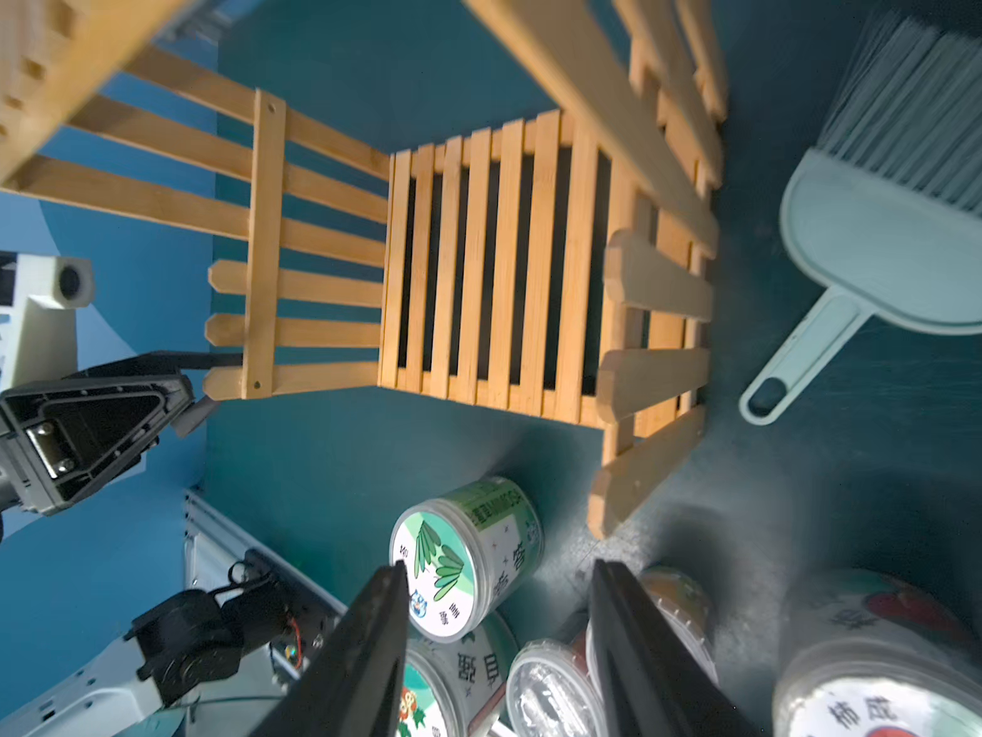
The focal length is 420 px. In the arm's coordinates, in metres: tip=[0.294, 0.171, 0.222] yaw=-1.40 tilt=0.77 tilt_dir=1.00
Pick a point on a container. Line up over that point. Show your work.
Container: pixel (468, 543)
Where the gripper would land: (691, 443)
Error right in the picture ≈ -0.118 m
Error up in the picture ≈ -0.060 m
Picture right, in the arm's axes = (cos(yaw), sin(yaw)) = (cos(-1.40), sin(-1.40)) = (0.170, -0.985)
Picture up, in the arm's axes = (-sin(yaw), cos(yaw)) = (0.985, 0.170)
Move = error right * picture right + error up * picture up = -0.118 * (0.170, -0.985) + (-0.060) * (0.985, 0.170) = (-0.079, 0.106) m
Goal = tip + move = (0.294, 0.171) + (-0.079, 0.106) = (0.215, 0.277) m
Length of the move = sqrt((-0.079)^2 + 0.106^2) = 0.132 m
Lined up to begin with (within 0.02 m)? 0.132 >= 0.02, so no
